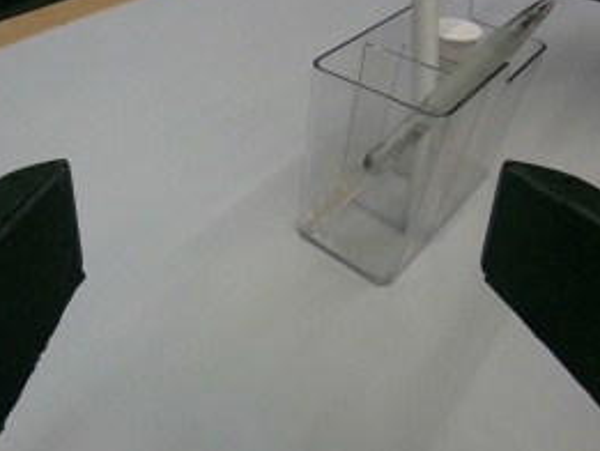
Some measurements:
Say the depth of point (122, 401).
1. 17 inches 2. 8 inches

2

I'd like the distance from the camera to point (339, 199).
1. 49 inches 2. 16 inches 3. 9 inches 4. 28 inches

3

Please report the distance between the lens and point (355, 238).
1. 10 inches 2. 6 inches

1

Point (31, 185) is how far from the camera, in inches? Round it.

3 inches.

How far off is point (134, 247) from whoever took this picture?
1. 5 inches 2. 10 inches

2

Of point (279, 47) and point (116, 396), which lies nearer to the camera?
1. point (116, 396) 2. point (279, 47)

1

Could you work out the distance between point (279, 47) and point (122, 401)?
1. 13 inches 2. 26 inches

1

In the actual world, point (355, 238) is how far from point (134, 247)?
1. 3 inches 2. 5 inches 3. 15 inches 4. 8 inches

2

